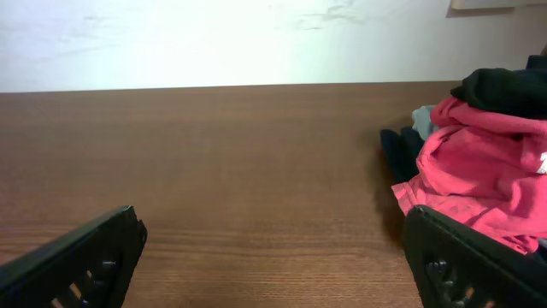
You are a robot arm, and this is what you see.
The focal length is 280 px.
(1) How far in front of the tool tip does the grey-blue garment near (422,127) sit along the tool axis, ignoring sideways offset? I need it in meters. Answer in JSON.
Solution: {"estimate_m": 0.264}
(2) From the jaws, how far left or right is the grey-blue garment near (422,127)? I need it in meters. Answer in JSON. Count right as positive.
Solution: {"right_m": 0.192}
